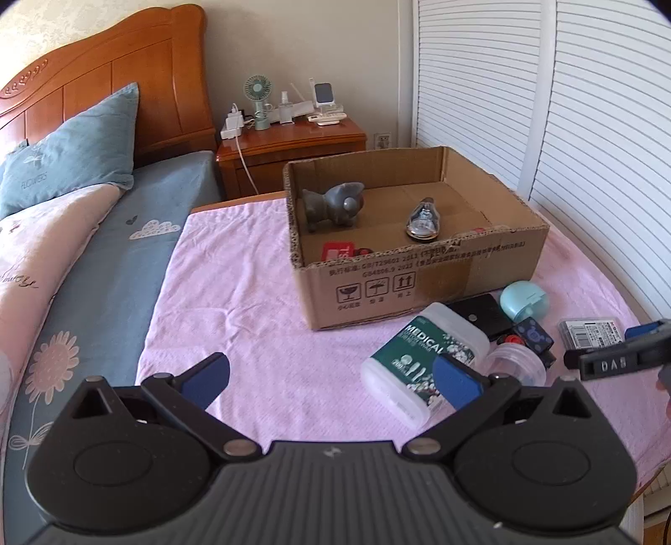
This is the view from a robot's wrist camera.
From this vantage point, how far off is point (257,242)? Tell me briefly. Around 0.395 m.
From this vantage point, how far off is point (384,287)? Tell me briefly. Around 0.260 m.
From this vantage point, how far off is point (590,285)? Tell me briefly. Around 0.291 m.
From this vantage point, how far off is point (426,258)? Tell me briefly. Around 0.246 m.
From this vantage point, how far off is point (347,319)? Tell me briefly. Around 0.278 m.
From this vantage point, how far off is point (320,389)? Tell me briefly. Around 0.242 m.
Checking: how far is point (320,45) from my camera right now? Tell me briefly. Close to 0.987 m.
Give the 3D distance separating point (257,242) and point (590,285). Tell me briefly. Looks like 0.433 m.
